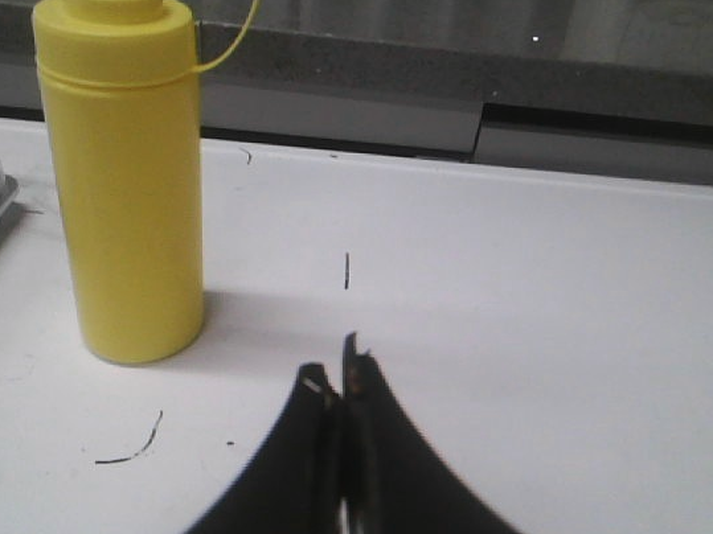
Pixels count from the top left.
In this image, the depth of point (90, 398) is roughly 30.3 centimeters.
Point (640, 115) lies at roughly 50.9 centimeters from the camera.
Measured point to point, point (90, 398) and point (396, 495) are 26.4 centimeters apart.
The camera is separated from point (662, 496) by 29.8 centimeters.
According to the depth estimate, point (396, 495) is 7.4 centimeters from the camera.
